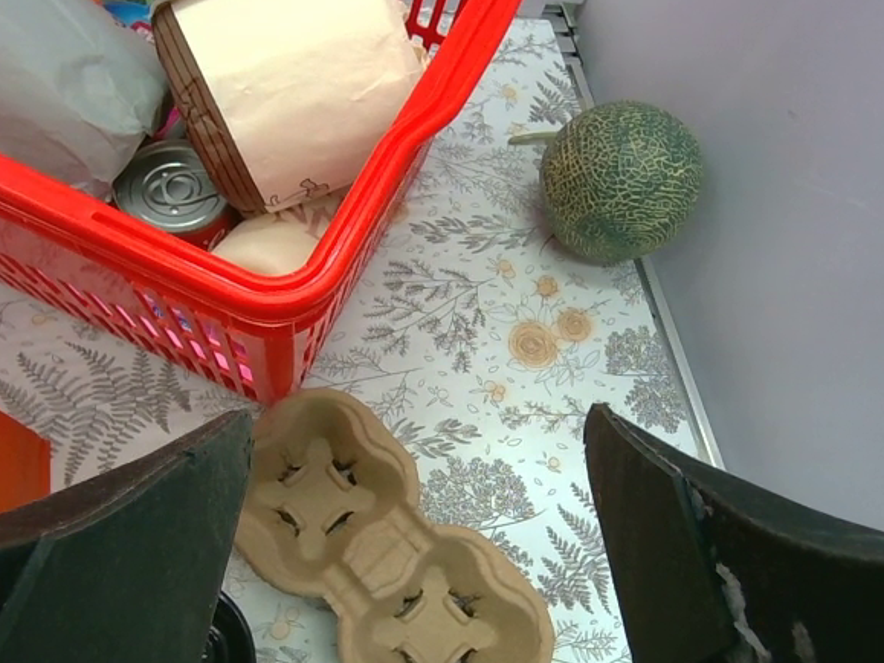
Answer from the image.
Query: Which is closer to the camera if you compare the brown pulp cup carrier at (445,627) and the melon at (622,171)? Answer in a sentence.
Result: For the brown pulp cup carrier at (445,627) versus the melon at (622,171), closer to the camera is the brown pulp cup carrier.
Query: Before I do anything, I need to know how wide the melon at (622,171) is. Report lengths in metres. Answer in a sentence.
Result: The physical width of the melon at (622,171) comes out to 0.111 metres.
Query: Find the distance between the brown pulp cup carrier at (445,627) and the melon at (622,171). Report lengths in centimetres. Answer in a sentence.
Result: distance from the brown pulp cup carrier at (445,627) to the melon at (622,171) is roughly 31.8 centimetres
